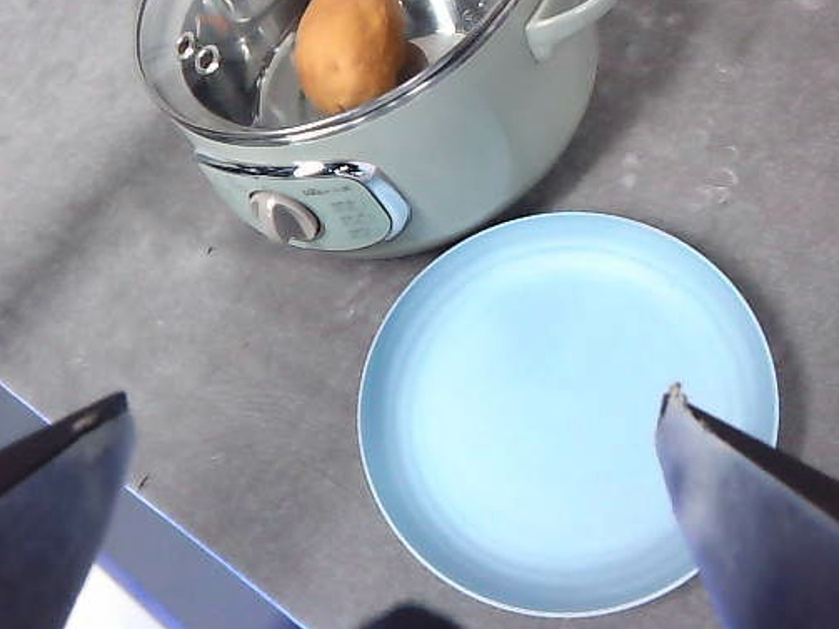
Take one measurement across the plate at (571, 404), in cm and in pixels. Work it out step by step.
True span ≈ 19.9 cm
Edge pixels: (451, 583), (673, 237)
Span in the image = sqrt((673 - 451)^2 + (583 - 237)^2) = 411 px
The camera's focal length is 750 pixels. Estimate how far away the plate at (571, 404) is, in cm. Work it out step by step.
Distance from the camera = focal length * true span / span in the image = 750 * 19.9 / 411 = 36.3 cm
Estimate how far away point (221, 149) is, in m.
0.377
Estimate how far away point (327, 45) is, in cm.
41.7
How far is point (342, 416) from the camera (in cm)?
42.6
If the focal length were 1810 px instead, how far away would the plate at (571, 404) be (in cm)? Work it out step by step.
Distance from the camera = focal length * true span / span in the image = 1810 * 19.9 / 411 = 87.6 cm
